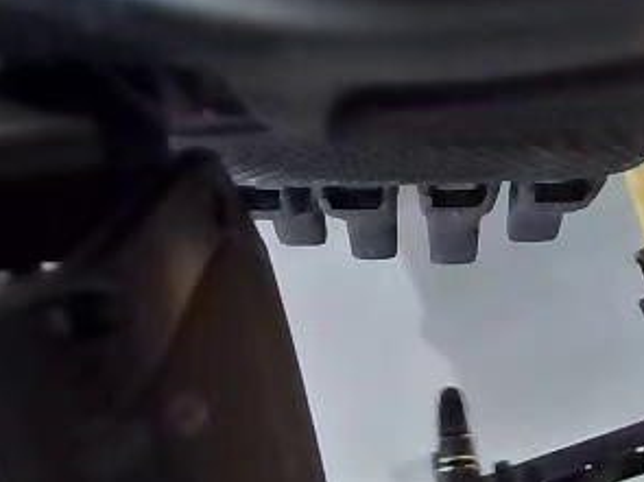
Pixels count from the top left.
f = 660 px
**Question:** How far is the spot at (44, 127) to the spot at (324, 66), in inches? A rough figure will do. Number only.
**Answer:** 1

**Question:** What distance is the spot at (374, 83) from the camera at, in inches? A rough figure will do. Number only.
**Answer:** 2

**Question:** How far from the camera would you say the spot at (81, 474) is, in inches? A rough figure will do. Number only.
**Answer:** 2

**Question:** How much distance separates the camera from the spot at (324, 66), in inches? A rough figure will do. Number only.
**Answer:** 2

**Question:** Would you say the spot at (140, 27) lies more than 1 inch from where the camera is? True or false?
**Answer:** true

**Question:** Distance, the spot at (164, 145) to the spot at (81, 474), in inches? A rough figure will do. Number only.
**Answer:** 1

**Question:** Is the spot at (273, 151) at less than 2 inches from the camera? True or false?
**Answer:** false

